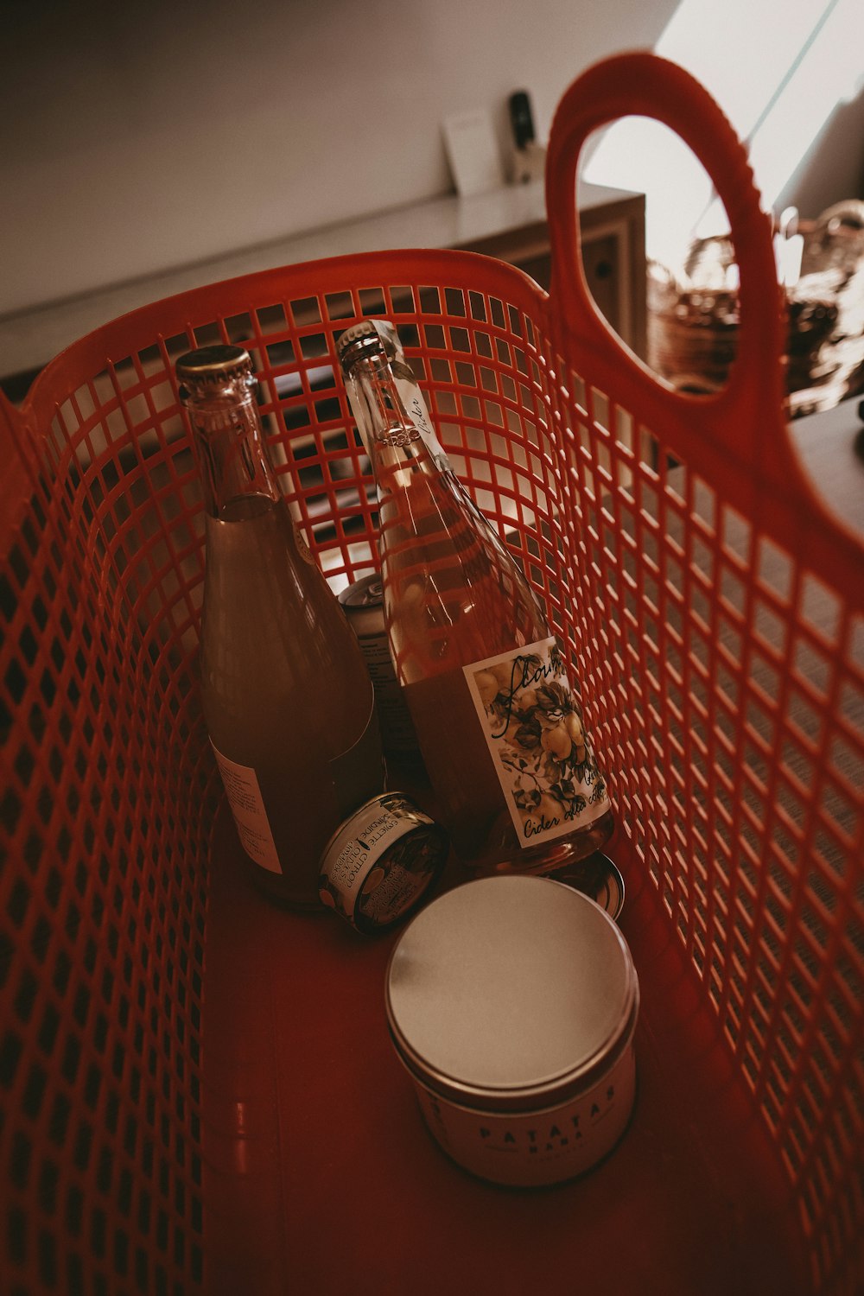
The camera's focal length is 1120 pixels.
1. Using depth, how far is the floral illustration label @ (x=537, y=743) from the can with printed label @ (x=383, y=862)? In m, please. Number only.
0.085
2. Pick the farther one: the floral illustration label @ (x=537, y=743) or the basket handle @ (x=752, y=254).
floral illustration label
3. What depth would a depth sensor at the camera report for the glass bottle @ (x=274, y=645)? In m, please. Number only.
0.525
